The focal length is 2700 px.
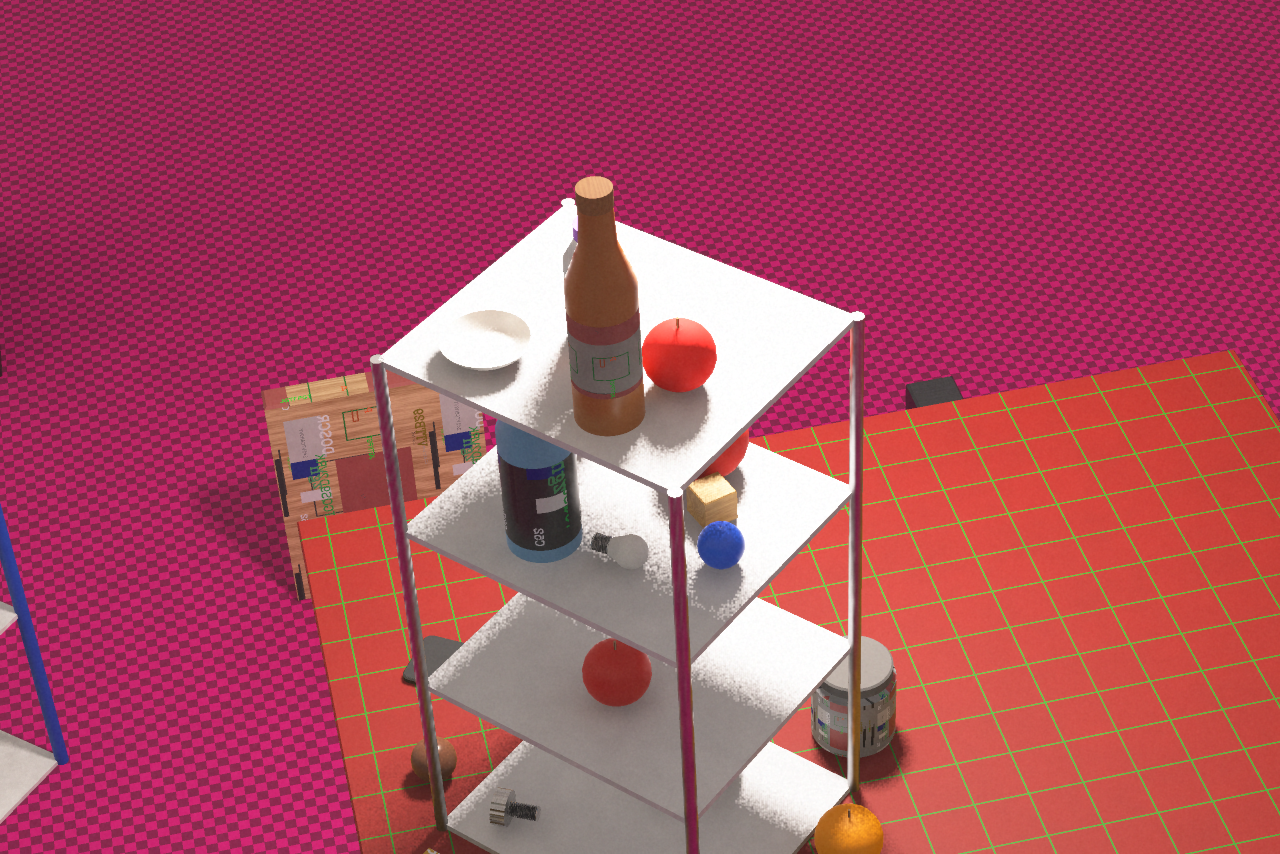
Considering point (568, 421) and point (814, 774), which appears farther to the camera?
point (814, 774)

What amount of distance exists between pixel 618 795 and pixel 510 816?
11.4cm

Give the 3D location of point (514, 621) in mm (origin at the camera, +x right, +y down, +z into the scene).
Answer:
(-123, 191, 2647)

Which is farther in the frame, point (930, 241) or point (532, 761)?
point (930, 241)

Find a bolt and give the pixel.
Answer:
(510,808)

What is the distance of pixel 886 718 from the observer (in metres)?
2.74

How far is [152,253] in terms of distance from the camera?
4966 millimetres

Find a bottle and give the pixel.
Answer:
(538,496)

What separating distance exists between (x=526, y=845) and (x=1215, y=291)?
2.42 m

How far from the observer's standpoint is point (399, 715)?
2.84 metres

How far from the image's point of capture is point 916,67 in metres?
5.32

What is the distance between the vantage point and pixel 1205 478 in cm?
306.9

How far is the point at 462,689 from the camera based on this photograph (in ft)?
8.46

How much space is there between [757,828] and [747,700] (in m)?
0.20

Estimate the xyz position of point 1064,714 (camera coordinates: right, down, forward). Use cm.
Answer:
(44.1, 29.8, 280.1)

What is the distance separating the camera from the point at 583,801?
2730 millimetres

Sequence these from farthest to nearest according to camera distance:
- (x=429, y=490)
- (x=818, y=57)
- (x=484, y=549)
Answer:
(x=818, y=57)
(x=429, y=490)
(x=484, y=549)

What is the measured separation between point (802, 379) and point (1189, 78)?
1184 mm

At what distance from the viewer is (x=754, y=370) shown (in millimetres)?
2294
